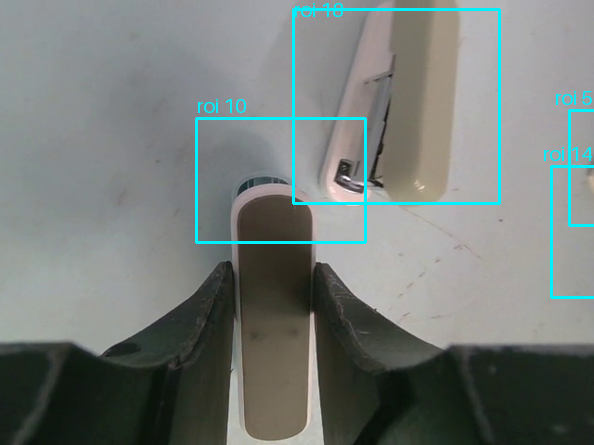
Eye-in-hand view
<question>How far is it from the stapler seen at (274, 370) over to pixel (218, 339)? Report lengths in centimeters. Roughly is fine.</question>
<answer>7</answer>
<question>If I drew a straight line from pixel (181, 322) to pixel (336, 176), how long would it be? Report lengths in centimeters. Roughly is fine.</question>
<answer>13</answer>
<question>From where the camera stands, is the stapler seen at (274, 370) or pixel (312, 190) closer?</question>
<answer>stapler seen at (274, 370)</answer>
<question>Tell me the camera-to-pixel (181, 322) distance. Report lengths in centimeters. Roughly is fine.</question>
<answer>9</answer>
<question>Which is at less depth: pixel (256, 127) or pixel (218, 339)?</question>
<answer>pixel (218, 339)</answer>
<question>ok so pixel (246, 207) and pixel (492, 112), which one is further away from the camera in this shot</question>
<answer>pixel (492, 112)</answer>
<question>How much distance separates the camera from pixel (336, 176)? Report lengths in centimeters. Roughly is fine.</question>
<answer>20</answer>
